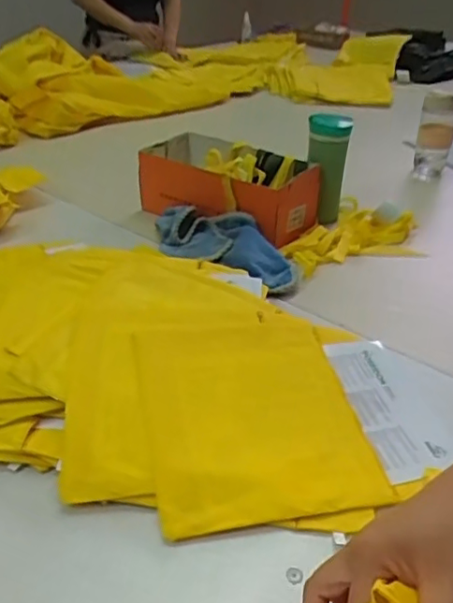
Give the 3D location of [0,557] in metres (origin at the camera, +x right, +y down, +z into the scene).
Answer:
(-0.200, 0.227, 0.512)

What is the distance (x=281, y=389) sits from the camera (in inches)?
26.38

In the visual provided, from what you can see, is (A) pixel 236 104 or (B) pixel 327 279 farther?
(A) pixel 236 104

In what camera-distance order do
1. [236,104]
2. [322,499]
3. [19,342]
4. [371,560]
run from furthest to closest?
[236,104], [19,342], [322,499], [371,560]

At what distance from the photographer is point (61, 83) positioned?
59.58 inches

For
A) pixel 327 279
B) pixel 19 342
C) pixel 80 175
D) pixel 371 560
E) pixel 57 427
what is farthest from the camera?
pixel 80 175

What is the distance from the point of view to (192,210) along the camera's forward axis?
101.3 cm

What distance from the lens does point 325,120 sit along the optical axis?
1046 mm

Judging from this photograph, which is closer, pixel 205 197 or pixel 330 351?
pixel 330 351

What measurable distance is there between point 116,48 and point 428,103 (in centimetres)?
128.2

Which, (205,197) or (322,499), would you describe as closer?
(322,499)

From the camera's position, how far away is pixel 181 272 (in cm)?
82.4

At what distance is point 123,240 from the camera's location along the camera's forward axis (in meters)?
1.070

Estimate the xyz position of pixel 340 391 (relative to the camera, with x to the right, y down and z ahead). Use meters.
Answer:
(0.134, 0.106, 0.687)

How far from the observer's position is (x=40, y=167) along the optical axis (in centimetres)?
153.4

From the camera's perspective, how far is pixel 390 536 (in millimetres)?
339

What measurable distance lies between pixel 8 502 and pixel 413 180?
3.907 feet

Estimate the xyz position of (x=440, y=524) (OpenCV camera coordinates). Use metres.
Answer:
(0.123, 0.128, 0.332)

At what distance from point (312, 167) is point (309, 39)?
1702 millimetres

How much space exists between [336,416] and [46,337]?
13.67 inches

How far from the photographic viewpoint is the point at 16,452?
591 millimetres

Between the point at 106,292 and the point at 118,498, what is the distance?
30.6 centimetres

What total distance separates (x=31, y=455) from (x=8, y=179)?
707 mm
